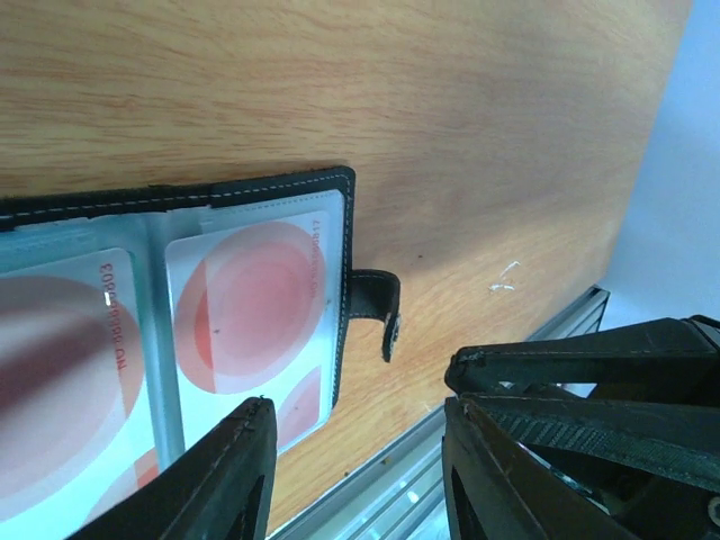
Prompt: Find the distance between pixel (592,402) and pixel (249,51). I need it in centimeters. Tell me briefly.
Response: roughly 12.7 cm

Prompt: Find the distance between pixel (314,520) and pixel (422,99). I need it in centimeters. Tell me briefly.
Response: roughly 21.2 cm

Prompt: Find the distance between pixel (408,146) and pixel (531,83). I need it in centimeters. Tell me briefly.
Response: roughly 11.6 cm

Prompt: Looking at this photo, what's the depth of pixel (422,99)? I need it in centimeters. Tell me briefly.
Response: 17.6 cm from the camera.

